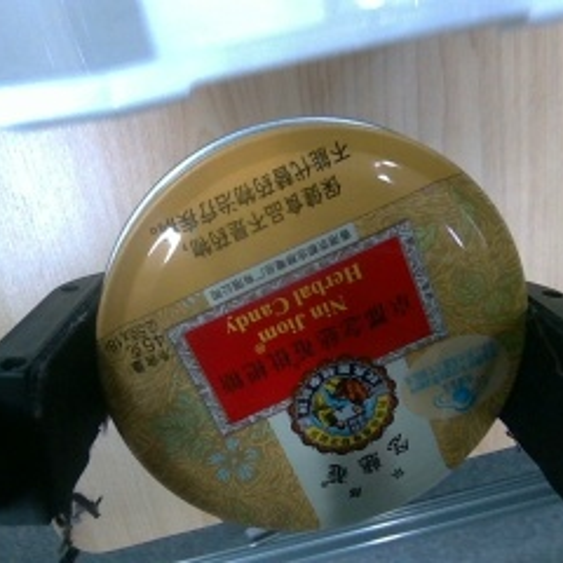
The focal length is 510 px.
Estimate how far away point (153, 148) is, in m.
0.228
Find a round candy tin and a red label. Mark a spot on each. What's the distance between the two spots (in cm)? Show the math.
Round candy tin: at (315, 306), depth ≈ 7.4 cm
Red label: at (348, 310), depth ≈ 7.5 cm
Gap in the image plane ≈ 0.5 cm
Depth gap = 7.5 - 7.4 = 0.1 cm
Total distance = √(gap in the image plane² + depth gap²) = √(0.5² + 0.1²) = 0.5 cm
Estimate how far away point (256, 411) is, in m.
0.078
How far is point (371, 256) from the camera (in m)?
0.073
